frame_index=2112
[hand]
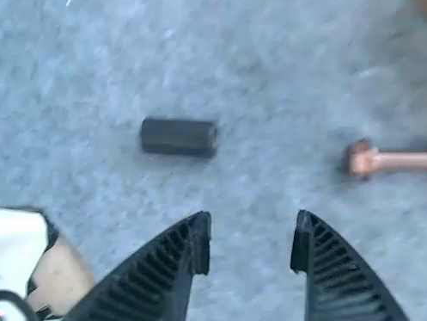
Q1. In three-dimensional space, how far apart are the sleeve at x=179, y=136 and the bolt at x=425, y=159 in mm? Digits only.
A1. 110

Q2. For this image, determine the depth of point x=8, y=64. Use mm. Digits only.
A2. 210

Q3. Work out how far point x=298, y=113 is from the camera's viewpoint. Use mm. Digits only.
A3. 183

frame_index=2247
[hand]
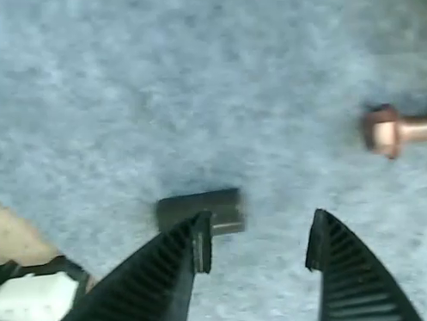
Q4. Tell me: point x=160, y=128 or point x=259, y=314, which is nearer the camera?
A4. point x=160, y=128

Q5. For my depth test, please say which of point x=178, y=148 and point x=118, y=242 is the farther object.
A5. point x=118, y=242

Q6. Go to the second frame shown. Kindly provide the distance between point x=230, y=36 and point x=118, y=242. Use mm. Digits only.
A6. 101

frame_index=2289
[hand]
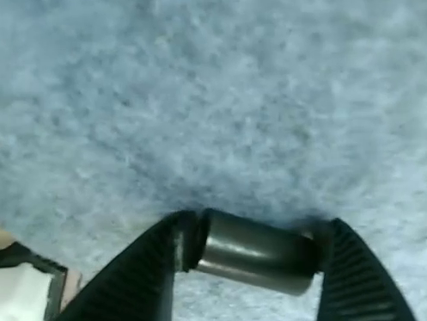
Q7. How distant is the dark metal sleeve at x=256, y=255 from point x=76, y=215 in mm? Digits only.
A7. 53

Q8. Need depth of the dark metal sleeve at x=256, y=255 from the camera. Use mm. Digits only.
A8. 114

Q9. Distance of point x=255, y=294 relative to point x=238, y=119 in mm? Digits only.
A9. 82

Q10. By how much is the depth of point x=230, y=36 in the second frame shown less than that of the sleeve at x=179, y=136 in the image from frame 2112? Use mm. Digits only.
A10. 47

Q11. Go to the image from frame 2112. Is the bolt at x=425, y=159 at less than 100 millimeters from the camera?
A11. No

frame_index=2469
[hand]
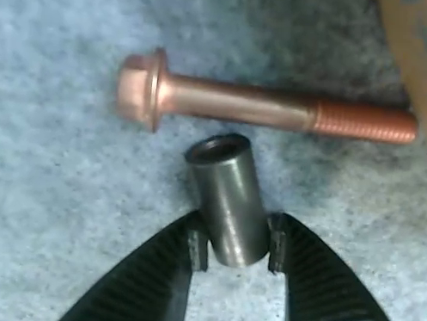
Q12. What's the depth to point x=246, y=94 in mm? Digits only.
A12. 93

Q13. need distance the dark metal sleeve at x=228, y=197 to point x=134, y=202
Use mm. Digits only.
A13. 32

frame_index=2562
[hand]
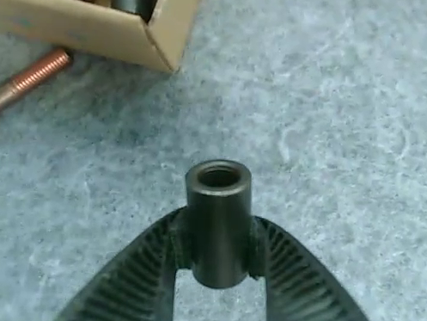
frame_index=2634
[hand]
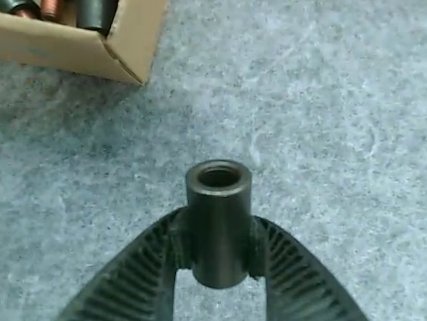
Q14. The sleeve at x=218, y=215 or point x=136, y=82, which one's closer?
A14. sleeve at x=218, y=215

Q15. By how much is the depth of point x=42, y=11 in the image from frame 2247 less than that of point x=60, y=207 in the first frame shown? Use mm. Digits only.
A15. 67

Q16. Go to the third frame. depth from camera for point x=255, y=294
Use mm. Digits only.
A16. 146

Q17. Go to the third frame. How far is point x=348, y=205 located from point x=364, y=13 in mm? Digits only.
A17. 57

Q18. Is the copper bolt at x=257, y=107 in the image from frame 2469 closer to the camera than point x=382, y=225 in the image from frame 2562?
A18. Yes

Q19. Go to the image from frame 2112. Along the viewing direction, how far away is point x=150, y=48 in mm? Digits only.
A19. 199

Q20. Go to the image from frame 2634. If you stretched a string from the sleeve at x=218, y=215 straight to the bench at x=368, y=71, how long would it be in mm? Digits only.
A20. 107

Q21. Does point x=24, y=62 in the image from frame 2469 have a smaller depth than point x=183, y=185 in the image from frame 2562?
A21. Yes

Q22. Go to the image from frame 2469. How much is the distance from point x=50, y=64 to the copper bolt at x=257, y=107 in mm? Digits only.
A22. 52

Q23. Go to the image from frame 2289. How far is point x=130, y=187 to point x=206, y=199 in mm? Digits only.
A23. 21

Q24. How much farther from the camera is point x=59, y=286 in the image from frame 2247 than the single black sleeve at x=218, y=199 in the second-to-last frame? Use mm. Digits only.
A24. 79

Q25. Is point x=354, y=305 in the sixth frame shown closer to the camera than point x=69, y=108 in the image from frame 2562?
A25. Yes

